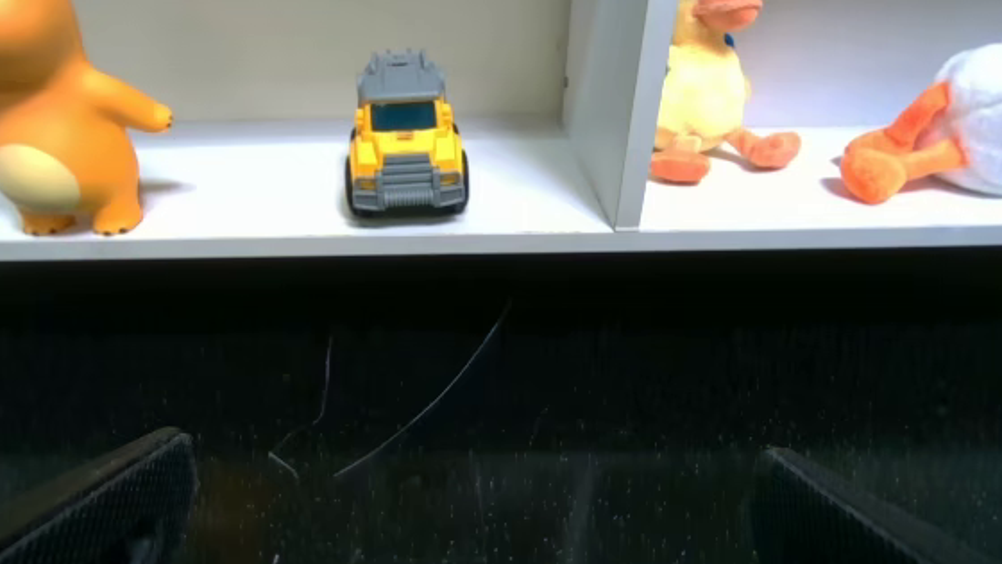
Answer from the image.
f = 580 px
**In this frame rotated by 180 degrees, is the yellow truck to the left or right of the yellow plush duck at (707,92)?**
right

**Which way, right or left, would the yellow truck travel in the picture if someone kicked it straight away from the white duck at (952,138)?**
left

**After a 90-degree clockwise rotation of the image, is the yellow plush duck at (707,92) positioned below or above the white duck at (952,138)?**
above

